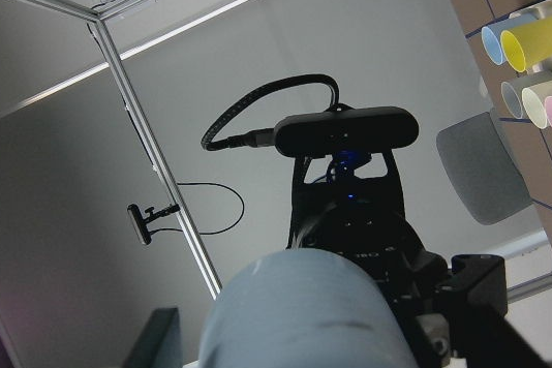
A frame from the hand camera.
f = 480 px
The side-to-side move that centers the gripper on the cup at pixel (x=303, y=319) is 0.7 centimeters to the left.
